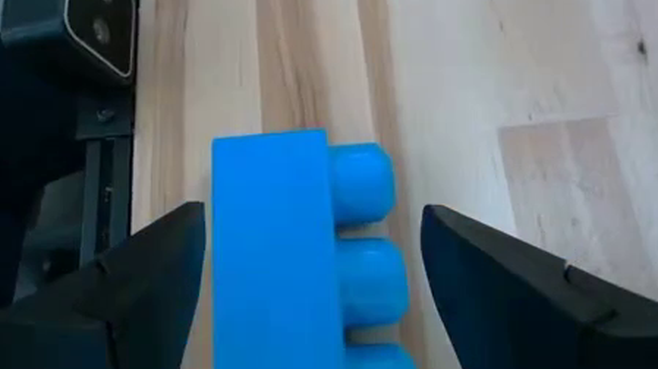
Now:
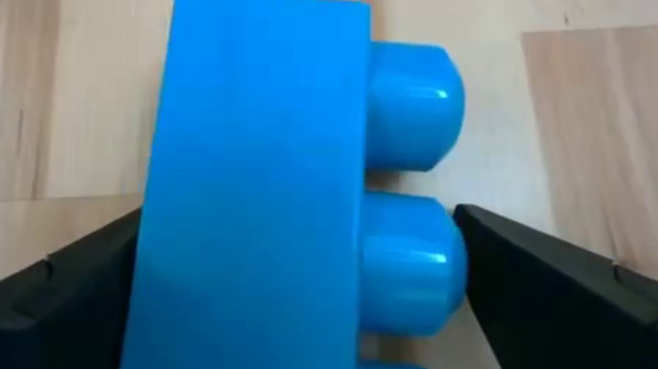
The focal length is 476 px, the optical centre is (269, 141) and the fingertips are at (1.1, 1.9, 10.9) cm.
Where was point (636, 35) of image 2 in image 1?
[583, 125]
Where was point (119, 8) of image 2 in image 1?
[222, 123]
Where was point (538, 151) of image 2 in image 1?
[511, 211]
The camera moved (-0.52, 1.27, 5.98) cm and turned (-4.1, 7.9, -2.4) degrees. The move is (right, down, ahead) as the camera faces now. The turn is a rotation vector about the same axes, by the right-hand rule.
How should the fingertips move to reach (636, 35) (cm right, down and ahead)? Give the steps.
Same point in image 1: (583, 125)
Lens distortion: small
Without the rotation = (583, 125) rotated by (4.1, -7.9, 2.4) degrees = (498, 104)
Parallax in x = 498 - 636 = -138 px
Pixels from centre = 498 - 269 = 229 px
Depth = (focal length · move right - pixels from centre · move ahead) / parallax = (476 · (-0.52) - 229 · 5.98) / (-138) = (-247.52 - 1369.42) / (-138) = -1616.94 / (-138) = 11.7 cm
Right of the camera = (x - centre x) · depth / focal length = (636 - 269) · 11.7 / 476 = 9.0 cm
Down from the camera = (y - centre y) · depth / focal length = (35 - 141) · 11.7 / 476 = -2.6 cm
Offset = (right, down, depth) - fingertips = (9.0, -2.6, 11.7) - (1.1, 1.9, 10.9) = (7.9, -4.5, 0.8) cm
Between the fingers? no
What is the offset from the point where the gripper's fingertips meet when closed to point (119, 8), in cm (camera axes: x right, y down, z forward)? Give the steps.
Same point in image 1: (222, 123)
Lens distortion: small
Without the rotation = (222, 123) rotated by (4.1, -7.9, 2.4) degrees = (155, 84)
Parallax in y = 84 - 8 = 76 px
Pixels from centre = 84 - 141 = -57 px
Depth = (focal length · move down - pixels from centre · move ahead) / parallax = (476 · 1.27 - (-57) · 5.98) / 76 = (604.52 - (-340.86)) / 76 = 945.38 / 76 = 12.4 cm
Right of the camera = (x - centre x) · depth / focal length = (119 - 269) · 12.4 / 476 = -3.9 cm
Down from the camera = (y - centre y) · depth / focal length = (8 - 141) · 12.4 / 476 = -3.5 cm
Offset = (right, down, depth) - fingertips = (-3.9, -3.5, 12.4) - (1.1, 1.9, 10.9) = (-5.0, -5.4, 1.5) cm
Between the fingers? no
